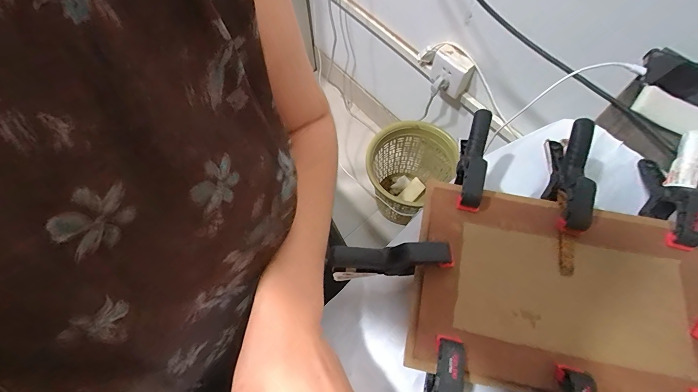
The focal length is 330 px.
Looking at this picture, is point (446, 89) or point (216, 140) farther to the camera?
point (446, 89)

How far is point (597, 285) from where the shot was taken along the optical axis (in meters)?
0.28

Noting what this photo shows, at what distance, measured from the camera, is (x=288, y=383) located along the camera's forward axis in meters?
0.20

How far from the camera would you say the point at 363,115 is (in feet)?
4.26

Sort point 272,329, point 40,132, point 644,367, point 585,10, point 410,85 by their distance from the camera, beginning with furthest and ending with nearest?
point 410,85, point 585,10, point 644,367, point 272,329, point 40,132

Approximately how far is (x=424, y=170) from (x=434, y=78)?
1.239 feet

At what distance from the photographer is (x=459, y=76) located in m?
0.74

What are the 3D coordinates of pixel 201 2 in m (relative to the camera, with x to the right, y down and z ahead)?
(-0.074, -0.097, 0.164)

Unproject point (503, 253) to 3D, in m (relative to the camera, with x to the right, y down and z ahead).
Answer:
(0.140, 0.053, 0.298)

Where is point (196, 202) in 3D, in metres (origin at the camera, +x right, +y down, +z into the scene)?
(-0.089, 0.004, 0.191)

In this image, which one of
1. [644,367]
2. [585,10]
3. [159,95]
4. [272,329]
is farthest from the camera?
[585,10]

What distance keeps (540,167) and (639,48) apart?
0.20 meters

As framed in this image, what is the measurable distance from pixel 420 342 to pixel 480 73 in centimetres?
65.7

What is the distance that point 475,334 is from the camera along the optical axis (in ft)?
0.89

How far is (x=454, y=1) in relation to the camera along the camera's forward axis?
27.21 inches

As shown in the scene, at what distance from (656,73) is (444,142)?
1.714ft

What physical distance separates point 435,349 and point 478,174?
16.4cm

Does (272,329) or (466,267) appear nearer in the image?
(272,329)

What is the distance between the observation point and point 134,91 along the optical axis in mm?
152

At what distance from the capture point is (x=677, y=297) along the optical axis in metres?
0.28

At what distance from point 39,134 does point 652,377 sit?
0.41 meters

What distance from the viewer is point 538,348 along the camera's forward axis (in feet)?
0.88

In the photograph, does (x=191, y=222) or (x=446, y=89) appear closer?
(x=191, y=222)
